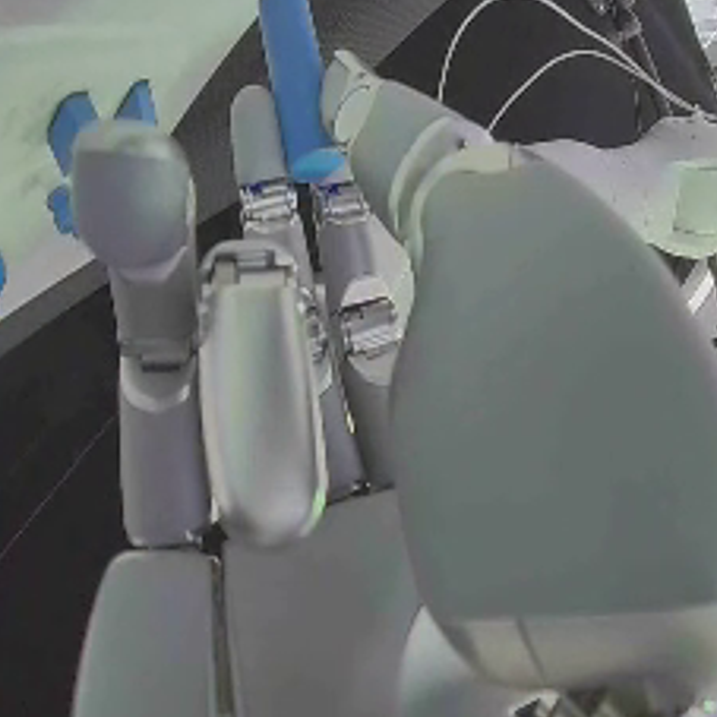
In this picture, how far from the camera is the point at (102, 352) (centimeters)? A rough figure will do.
88 centimeters, roughly.
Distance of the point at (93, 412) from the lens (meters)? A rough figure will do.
Close to 0.83 meters.
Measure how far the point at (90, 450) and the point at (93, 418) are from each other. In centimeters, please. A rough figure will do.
Straight line: 5 centimeters.
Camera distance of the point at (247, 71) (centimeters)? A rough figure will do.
I'd say 27 centimeters.
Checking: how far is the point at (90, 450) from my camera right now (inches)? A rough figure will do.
It's roughly 32 inches from the lens.
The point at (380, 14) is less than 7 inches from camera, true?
No.
